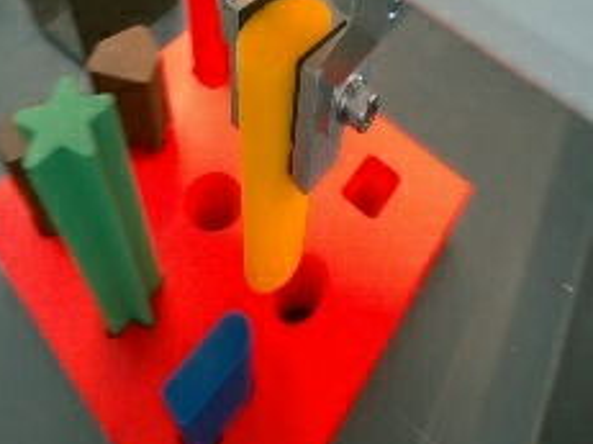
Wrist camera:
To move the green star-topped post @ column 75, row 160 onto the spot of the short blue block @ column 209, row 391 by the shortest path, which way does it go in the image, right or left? right
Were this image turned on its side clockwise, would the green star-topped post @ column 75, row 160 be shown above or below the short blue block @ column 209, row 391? above
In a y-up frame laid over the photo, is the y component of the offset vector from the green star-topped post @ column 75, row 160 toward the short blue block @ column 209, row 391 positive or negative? negative
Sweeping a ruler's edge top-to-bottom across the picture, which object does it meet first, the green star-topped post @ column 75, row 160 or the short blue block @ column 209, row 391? the green star-topped post
